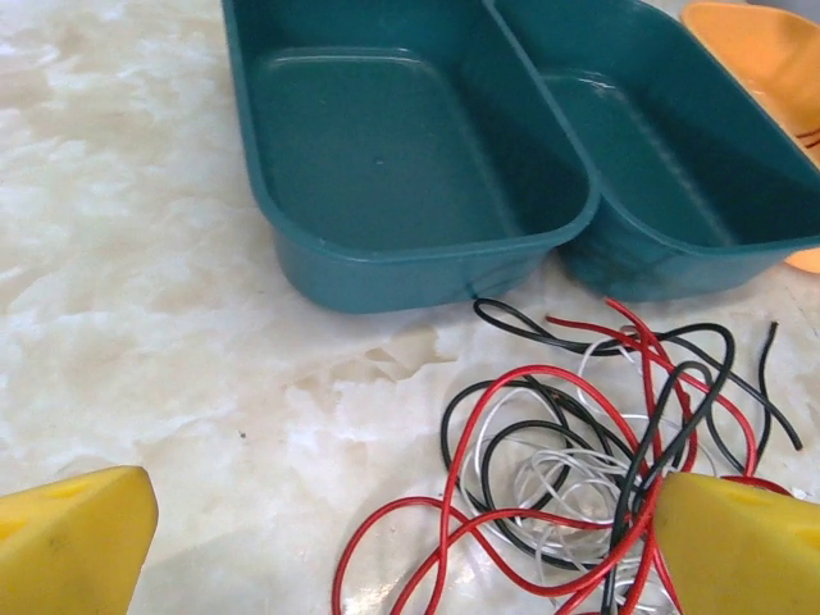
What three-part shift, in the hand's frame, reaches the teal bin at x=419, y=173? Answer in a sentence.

The end effector reaches the teal bin at x=419, y=173 with its fingertips after moving 0.9 cm right, 1.1 cm up and 25.2 cm forward.

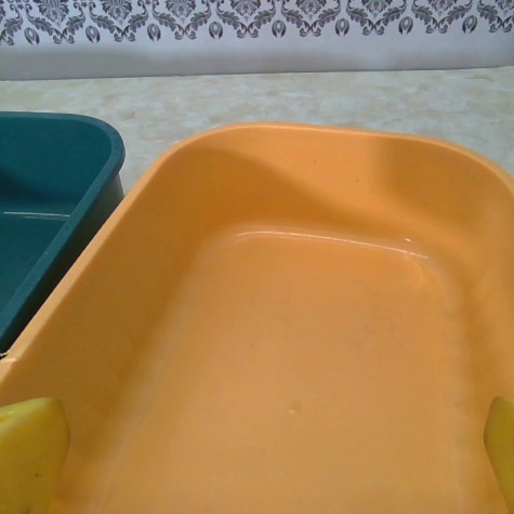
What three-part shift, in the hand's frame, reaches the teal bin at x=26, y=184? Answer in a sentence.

The end effector reaches the teal bin at x=26, y=184 with its fingertips after moving 15.4 cm left, 0.0 cm up and 18.7 cm forward.

